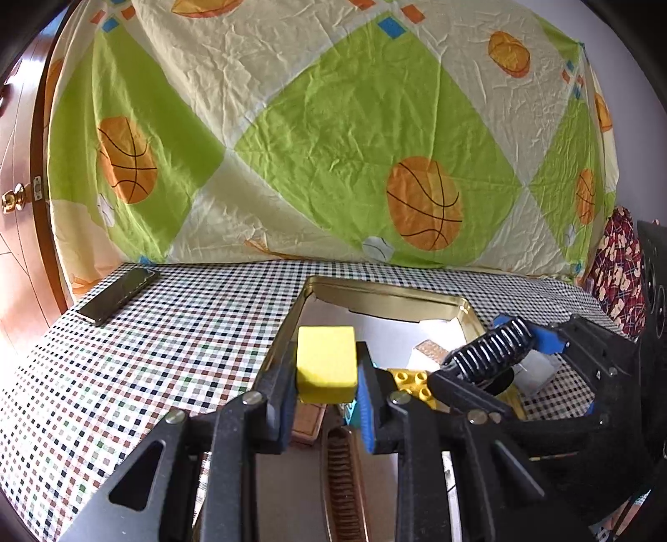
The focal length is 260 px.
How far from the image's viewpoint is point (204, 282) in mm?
366

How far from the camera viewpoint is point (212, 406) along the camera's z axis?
181mm

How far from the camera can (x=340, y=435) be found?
0.153m

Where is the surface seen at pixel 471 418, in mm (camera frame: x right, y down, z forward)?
(46, 42, 63)

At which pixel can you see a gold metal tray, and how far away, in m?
(377, 289), 0.296 m

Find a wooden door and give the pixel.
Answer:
(17,200)

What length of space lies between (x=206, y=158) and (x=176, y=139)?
2.55 inches

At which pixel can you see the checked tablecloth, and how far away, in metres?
[179, 346], 0.239 metres

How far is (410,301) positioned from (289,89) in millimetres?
335

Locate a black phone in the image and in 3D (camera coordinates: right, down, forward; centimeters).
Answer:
(119, 294), at (-32.0, 1.5, 29.9)

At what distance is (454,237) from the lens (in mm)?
414

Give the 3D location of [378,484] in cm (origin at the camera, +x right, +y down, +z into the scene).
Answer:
(3.5, 13.3, 12.9)

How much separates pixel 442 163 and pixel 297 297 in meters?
0.318

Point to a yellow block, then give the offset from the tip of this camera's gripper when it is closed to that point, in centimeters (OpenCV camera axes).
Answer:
(326, 363), offset (0.1, -0.3, -3.0)

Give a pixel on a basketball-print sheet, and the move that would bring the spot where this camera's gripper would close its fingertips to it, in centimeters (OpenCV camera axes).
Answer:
(334, 125), offset (1.2, -26.4, 18.5)

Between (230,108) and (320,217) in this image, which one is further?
(320,217)

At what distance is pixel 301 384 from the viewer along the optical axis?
3.78 inches

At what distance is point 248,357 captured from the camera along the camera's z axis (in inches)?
9.53

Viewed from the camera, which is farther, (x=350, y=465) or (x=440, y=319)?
(x=440, y=319)

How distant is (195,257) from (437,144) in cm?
44.3

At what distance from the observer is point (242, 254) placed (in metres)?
0.420

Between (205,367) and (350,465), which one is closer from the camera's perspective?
(350,465)

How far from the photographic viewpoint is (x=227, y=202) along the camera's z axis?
0.371m
